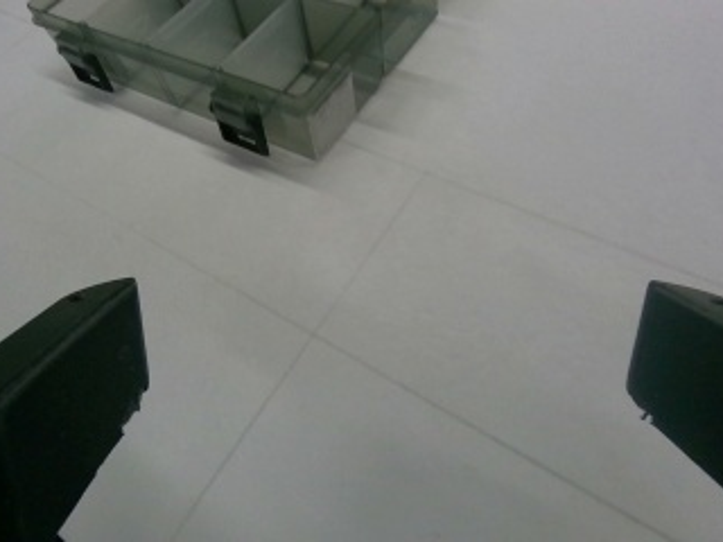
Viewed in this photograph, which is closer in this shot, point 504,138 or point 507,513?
point 507,513

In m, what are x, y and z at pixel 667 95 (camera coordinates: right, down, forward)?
(0.145, -0.083, 0.238)

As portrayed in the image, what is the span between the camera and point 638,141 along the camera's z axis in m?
0.226

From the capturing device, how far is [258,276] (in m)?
0.212

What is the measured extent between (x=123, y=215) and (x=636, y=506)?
0.792 feet

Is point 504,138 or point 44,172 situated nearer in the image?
point 504,138

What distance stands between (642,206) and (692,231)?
0.020m

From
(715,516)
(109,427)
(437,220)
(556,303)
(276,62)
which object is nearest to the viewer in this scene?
(109,427)

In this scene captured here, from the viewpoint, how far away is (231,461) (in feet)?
0.575

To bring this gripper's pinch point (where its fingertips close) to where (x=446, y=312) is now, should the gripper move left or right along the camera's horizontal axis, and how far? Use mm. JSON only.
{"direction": "right", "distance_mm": 29}

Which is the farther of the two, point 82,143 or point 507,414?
point 82,143

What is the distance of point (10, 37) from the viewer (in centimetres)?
32.8

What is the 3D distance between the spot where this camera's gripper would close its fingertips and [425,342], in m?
0.083

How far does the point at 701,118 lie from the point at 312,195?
18.1 cm

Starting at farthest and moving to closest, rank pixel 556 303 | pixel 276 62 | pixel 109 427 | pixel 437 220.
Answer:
pixel 276 62, pixel 437 220, pixel 556 303, pixel 109 427

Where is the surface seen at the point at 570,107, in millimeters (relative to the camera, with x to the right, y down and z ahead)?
(101, -79, 240)

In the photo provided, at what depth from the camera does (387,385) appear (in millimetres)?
183

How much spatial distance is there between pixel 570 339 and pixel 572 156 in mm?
89

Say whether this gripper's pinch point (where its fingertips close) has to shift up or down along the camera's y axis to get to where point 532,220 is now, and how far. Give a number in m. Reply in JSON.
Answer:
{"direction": "up", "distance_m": 0.028}

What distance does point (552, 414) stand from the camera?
17.2cm

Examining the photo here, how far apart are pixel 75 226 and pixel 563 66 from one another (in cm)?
26.0

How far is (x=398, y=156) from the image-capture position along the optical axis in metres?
0.236

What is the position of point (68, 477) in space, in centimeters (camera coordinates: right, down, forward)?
(-4.0, 2.8, 6.5)

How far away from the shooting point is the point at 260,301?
20.6cm

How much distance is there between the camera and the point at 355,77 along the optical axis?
232 millimetres

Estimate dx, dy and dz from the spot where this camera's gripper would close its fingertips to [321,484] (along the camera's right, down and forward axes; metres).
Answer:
(-0.018, 0.067, 0.056)

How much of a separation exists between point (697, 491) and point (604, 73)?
0.630 feet
